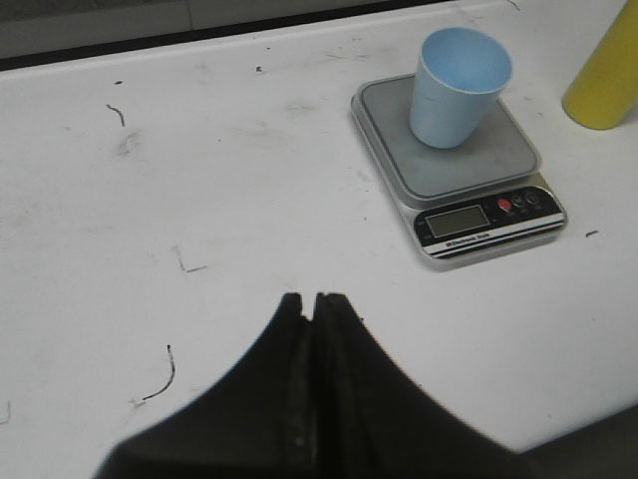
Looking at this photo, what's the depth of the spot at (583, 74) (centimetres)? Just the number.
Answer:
51.2
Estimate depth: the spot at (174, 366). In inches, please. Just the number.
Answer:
14.4
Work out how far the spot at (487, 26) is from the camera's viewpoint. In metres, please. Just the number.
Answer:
0.614
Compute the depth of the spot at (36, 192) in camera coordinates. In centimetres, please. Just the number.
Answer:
43.7
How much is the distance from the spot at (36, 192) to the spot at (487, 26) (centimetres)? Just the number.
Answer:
53.9
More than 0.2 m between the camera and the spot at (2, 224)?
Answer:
Yes
